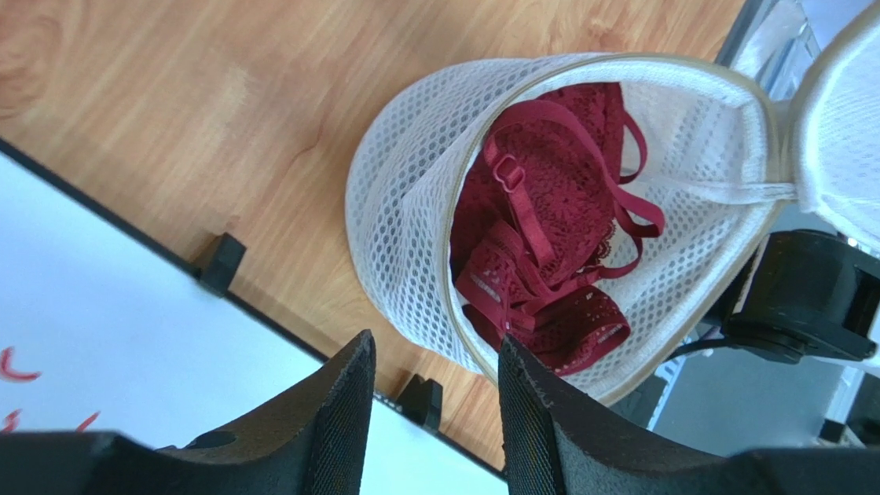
TCP lateral offset to the lid seen at 859,148	6 inches right
the lid seen at 859,148 ahead of fingertips along the gripper's pointing direction	3 inches
